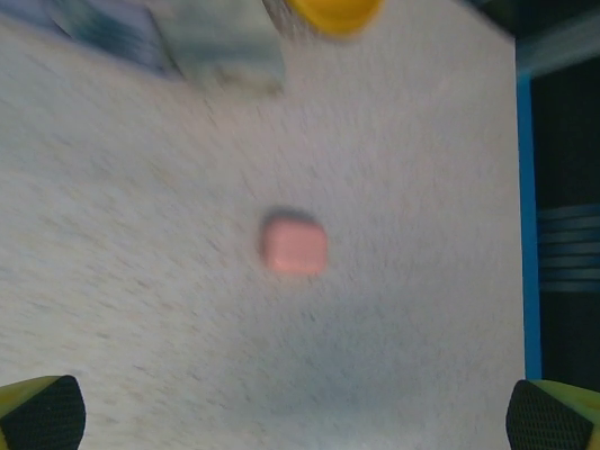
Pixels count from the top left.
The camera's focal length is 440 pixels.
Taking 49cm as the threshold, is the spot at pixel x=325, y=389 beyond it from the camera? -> no
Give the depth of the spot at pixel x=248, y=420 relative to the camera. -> 32.7cm
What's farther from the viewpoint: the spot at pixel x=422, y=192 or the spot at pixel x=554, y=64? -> the spot at pixel x=554, y=64
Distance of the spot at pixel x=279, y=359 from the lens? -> 35.1cm
